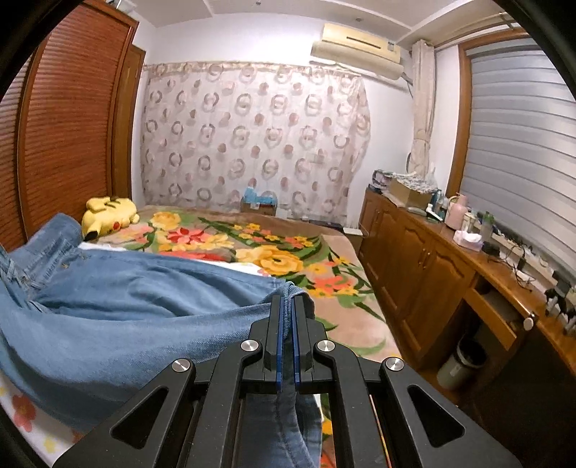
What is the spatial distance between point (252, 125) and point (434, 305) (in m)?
1.945

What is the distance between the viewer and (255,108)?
5.815ft

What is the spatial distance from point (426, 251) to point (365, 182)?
1103 millimetres

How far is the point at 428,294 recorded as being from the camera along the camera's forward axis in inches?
44.15

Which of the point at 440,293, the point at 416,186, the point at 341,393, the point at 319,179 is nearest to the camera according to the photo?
the point at 341,393

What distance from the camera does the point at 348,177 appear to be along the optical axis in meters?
2.042

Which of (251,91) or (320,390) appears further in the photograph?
(251,91)

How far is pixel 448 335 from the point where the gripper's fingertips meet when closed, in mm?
1248

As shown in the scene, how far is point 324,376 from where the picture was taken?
7.4 cm

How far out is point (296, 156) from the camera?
1.961 m

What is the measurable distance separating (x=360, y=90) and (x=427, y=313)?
6.487 feet

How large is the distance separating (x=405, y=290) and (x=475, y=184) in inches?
37.45

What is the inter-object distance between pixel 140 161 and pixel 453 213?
2.666m

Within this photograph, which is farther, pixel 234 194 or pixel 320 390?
pixel 234 194

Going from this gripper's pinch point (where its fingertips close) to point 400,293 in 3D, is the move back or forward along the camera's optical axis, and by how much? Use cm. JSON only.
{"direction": "forward", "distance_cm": 126.9}

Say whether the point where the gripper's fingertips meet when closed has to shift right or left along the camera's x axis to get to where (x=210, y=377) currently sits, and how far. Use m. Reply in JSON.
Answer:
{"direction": "left", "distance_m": 0.026}

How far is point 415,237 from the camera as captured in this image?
131.9 centimetres

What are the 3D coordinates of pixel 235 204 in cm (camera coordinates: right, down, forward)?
(-45.2, -45.9, 209.7)

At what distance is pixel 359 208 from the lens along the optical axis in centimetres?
216.4

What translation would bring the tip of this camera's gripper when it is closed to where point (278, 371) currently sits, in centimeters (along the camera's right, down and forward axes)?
(-0.4, 0.5, -5.3)

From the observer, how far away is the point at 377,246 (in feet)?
5.922

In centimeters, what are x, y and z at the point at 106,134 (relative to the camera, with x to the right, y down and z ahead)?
(-98.5, -66.4, 87.6)

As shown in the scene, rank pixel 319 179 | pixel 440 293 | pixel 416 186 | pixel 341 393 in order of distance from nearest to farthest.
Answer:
pixel 341 393
pixel 440 293
pixel 416 186
pixel 319 179

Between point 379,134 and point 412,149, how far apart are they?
37.7 centimetres

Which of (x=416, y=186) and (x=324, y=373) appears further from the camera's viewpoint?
(x=416, y=186)

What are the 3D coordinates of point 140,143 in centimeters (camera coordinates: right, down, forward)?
(-142.0, -109.1, 179.8)

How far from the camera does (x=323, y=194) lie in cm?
209.3
